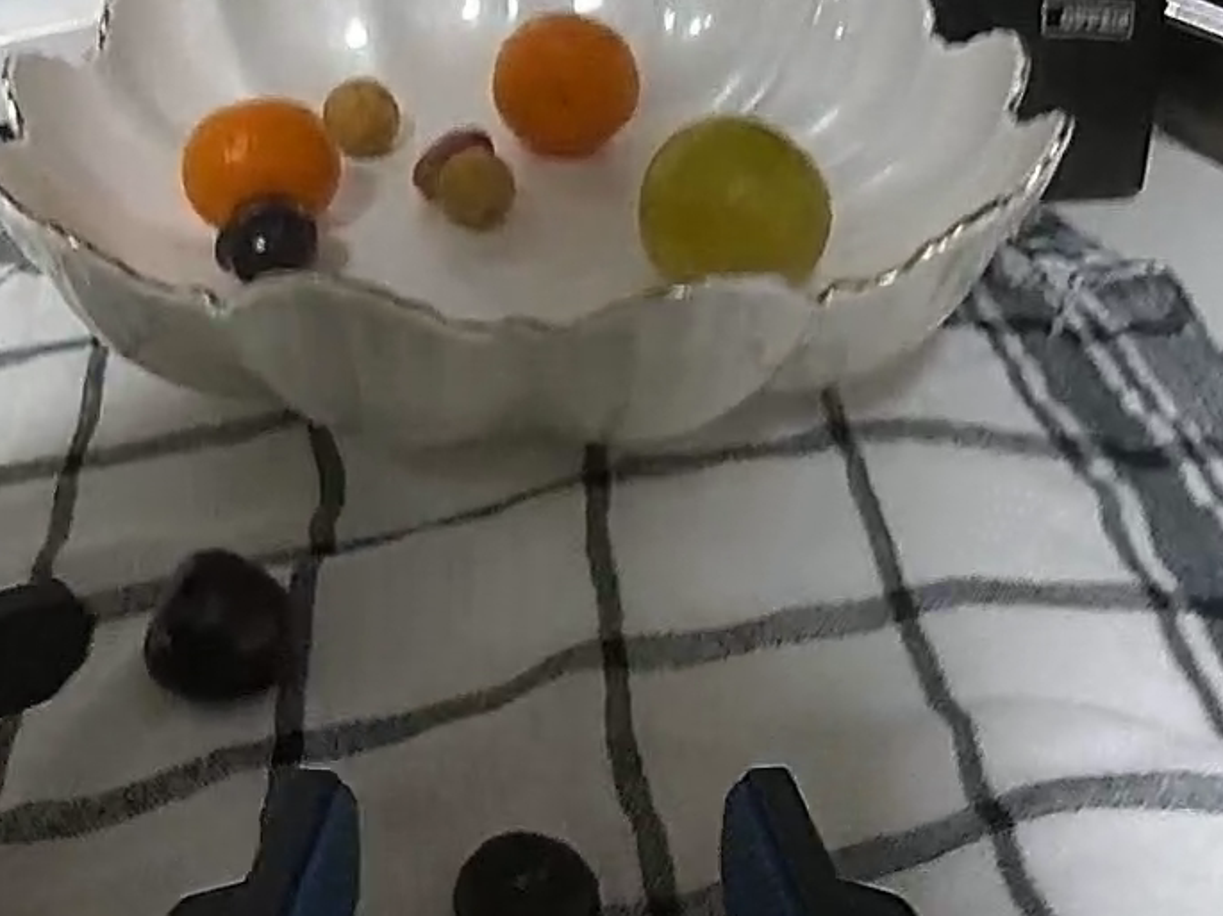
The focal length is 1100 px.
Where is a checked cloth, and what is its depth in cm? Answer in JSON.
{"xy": [1093, 670], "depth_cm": 19.8}
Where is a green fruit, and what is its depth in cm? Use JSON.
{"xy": [736, 202], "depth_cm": 25.2}
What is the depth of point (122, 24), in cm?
31.3
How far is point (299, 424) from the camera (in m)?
0.26
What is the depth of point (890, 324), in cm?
21.0
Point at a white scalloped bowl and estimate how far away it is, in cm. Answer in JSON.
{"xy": [429, 331], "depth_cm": 17.7}
